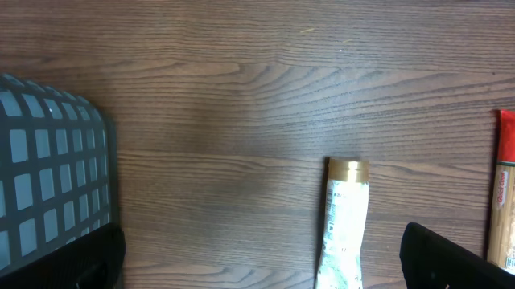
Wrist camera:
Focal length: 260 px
From the end effector fingertips to the tube seen at (339,275) it is 11.3 inches.
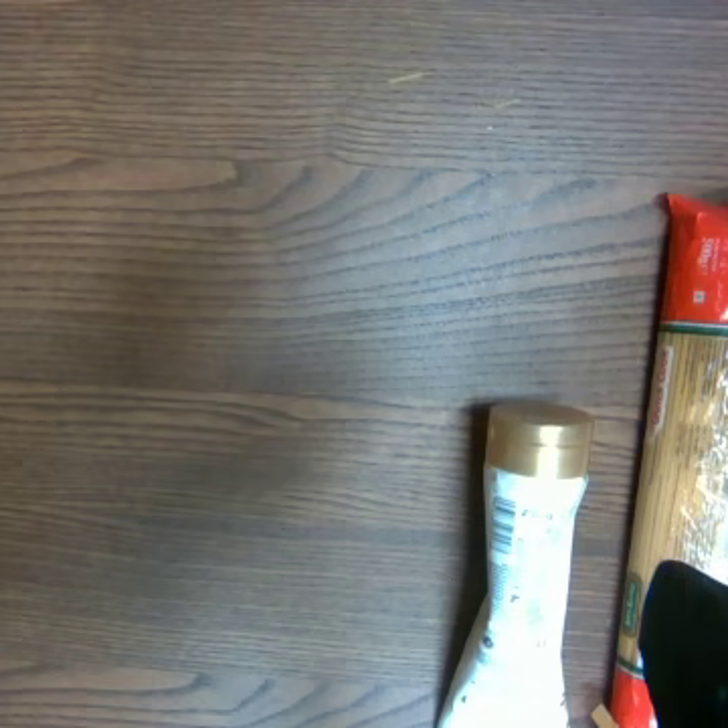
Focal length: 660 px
From the end effector fingertips to the tube it is 11.1 inches.
